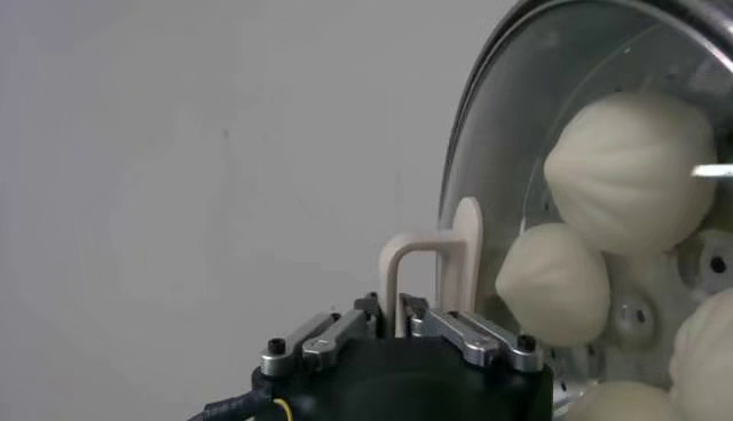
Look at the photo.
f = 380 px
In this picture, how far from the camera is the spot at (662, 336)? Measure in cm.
18.0 cm
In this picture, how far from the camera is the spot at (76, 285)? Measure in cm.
49.4 cm
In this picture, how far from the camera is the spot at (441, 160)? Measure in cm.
47.7 cm
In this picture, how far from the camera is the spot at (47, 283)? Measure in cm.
49.5 cm
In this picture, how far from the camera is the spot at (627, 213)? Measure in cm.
15.7 cm
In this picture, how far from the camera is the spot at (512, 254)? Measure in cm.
24.5 cm
